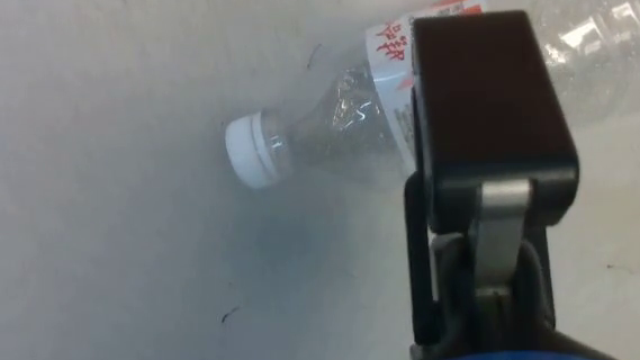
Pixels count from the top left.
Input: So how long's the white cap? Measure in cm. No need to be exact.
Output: 3
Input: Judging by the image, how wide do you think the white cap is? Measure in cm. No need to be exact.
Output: 2
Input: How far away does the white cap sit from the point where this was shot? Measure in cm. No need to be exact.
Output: 29
